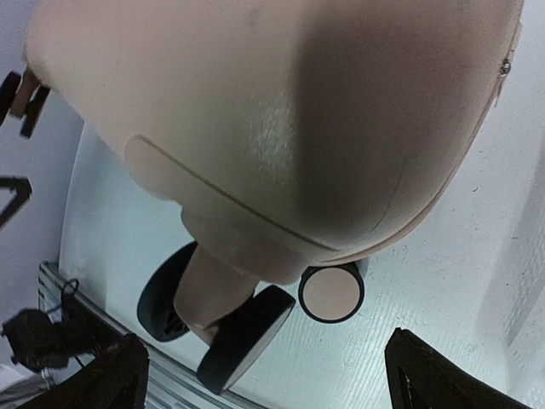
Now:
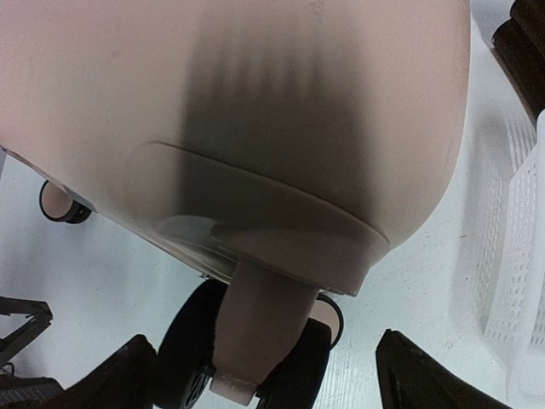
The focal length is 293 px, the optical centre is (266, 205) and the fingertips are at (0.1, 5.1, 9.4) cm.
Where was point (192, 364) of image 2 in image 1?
[167, 303]
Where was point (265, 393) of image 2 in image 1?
[221, 333]
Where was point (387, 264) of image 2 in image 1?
[427, 248]
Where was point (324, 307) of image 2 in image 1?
[341, 276]
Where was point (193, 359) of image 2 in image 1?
[167, 299]
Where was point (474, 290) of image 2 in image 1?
[512, 299]
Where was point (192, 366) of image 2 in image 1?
[166, 304]
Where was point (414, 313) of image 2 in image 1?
[443, 306]
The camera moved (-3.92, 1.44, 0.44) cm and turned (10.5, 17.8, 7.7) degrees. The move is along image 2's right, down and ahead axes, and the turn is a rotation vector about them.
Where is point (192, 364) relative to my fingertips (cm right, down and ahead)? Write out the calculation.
In image 1: (167, 303)
Lens distortion: large, but it has little effect on this depth
Without the rotation = (167, 303) rotated by (-10.5, -17.8, -7.7) degrees = (56, 416)
Shift in x = 56 - 192 = -136 px
Pixels from centre = 56 - 266 = -210 px
Depth = (focal length * move right - pixels from centre * move ahead) / shift = (293 * (-3.92) - (-210) * 0.44) / (-136) = (-1148.56 - (-92.4)) / (-136) = -1056.16 / (-136) = 7.8 cm
Right of the camera ≈ -2.2 cm
Down from the camera ≈ 4.8 cm
Offset = (right, down, depth) - fingertips = (-2.2, 4.8, 7.8) - (0.1, 5.1, 9.4) = (-2.3, -0.3, -1.6) cm
If I closed now, would that point be between the fingertips? maybe
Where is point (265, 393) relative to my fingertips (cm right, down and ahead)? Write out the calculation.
In image 1: (221, 333)
Lens distortion: large, but it has little effect on this depth
Without the rotation = (221, 333) rotated by (-10.5, -17.8, -7.7) degrees = (135, 435)
Shift in x = 135 - 265 = -130 px
Pixels from centre = 135 - 266 = -131 px
Depth = (focal length * move right - pixels from centre * move ahead) / shift = (293 * (-3.92) - (-131) * 0.44) / (-130) = (-1148.56 - (-57.64)) / (-130) = -1090.92 / (-130) = 8.4 cm
Right of the camera ≈ 0.0 cm
Down from the camera ≈ 6.2 cm
Offset = (right, down, depth) - fingertips = (0.0, 6.2, 8.4) - (0.1, 5.1, 9.4) = (-0.1, 1.1, -1.0) cm
If I closed now, would that point be between the fingertips? yes
